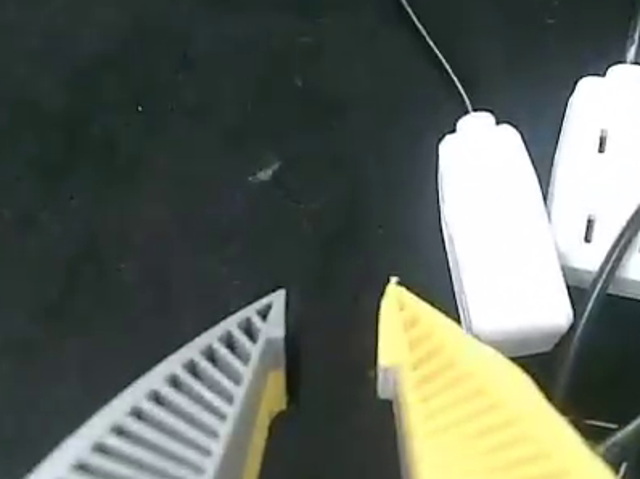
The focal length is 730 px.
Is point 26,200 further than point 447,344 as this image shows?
Yes

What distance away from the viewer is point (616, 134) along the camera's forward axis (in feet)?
0.526

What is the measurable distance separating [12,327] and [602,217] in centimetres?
14.1

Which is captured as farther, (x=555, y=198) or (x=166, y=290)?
(x=166, y=290)

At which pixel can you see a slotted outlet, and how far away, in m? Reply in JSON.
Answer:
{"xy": [621, 184], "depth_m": 0.157}

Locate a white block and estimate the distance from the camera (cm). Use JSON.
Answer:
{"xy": [500, 235], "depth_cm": 14.9}

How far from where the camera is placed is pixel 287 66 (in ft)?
0.636

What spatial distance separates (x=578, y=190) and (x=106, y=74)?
126 millimetres

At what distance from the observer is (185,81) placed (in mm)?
196

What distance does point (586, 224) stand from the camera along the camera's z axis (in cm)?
15.7

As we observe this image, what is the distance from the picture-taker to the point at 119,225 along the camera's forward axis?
0.187m

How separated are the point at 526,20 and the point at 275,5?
68mm

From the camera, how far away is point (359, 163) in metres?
0.184

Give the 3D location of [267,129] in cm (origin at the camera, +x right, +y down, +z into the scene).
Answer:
(-1.4, -2.9, 18.9)

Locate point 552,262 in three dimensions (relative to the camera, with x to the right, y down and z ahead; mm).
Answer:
(47, 5, 148)

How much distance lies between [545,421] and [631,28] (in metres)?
0.129

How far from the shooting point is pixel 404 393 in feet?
0.360

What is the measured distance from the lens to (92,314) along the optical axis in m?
0.182

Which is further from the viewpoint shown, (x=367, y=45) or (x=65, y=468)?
(x=367, y=45)
